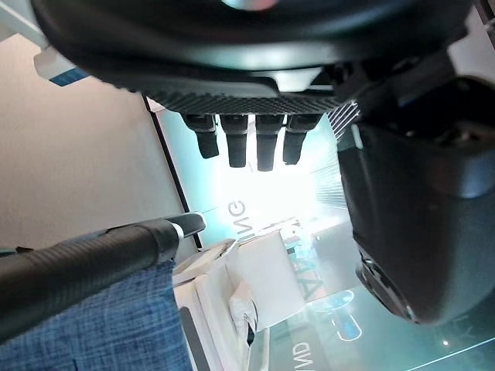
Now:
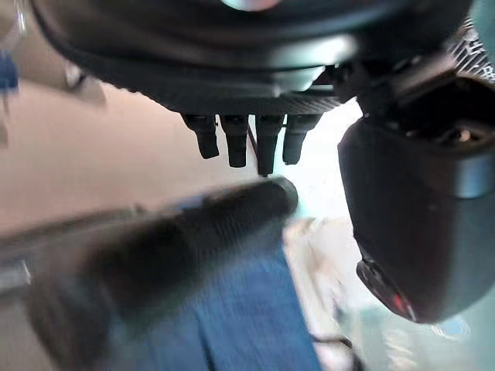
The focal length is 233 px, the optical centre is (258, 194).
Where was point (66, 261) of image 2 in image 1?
out of view
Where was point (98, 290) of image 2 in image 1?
out of view
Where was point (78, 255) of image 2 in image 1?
out of view
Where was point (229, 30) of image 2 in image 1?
on the gripper
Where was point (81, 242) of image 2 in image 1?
out of view
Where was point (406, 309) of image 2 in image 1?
on the gripper
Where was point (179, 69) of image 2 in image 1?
on the gripper
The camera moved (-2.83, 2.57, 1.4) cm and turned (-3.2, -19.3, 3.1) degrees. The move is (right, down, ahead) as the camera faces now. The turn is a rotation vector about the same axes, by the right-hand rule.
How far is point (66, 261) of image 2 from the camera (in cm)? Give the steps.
Match in image 1: out of view, so can't triangulate
Depth by eye ≈ 8.5 cm
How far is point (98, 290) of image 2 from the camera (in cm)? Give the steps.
Match in image 1: out of view, so can't triangulate
Depth by eye ≈ 7.7 cm
